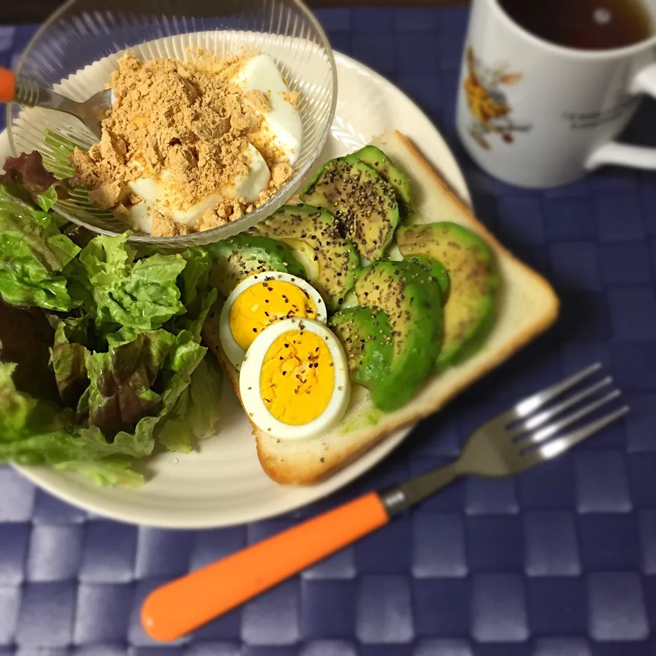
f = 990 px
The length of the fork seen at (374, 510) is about 20 centimetres.
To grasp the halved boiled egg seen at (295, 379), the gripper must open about 4 centimetres.
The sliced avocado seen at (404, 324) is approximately 3 centimetres in width.
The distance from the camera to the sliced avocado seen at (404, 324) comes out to 38 centimetres.
